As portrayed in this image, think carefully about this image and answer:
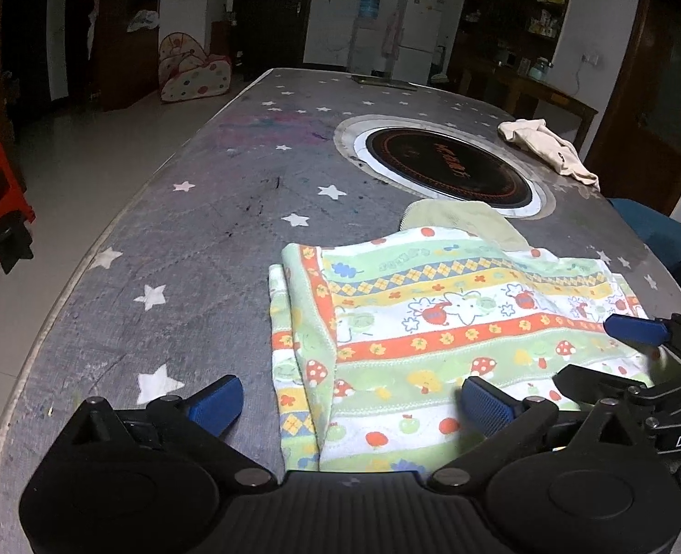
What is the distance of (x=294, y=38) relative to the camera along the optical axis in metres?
3.784

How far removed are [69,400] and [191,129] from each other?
2529 mm

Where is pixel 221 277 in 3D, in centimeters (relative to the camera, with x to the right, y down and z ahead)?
(-7.7, 0.0, 21.2)

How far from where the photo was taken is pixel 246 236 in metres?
0.246

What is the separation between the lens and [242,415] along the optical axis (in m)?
0.146

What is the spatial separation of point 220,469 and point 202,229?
8.53 inches

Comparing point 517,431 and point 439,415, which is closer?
point 517,431

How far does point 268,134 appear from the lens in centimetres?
40.7

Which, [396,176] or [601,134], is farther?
[601,134]

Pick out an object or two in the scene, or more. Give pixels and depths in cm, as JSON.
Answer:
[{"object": "round black cooktop", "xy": [447, 162], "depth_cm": 42.8}, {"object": "star-printed table", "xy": [190, 258], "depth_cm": 22.2}, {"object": "patterned garment", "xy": [443, 332], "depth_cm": 17.3}]

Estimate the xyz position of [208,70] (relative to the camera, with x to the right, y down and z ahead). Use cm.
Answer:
(-124.9, -195.6, 261.2)

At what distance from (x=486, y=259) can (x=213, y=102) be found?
10.571ft

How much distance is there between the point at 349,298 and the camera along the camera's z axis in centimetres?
18.7

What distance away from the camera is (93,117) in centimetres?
249.8

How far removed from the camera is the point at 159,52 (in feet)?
9.429

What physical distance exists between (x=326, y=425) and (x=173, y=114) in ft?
10.179

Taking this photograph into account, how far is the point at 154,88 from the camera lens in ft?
9.851
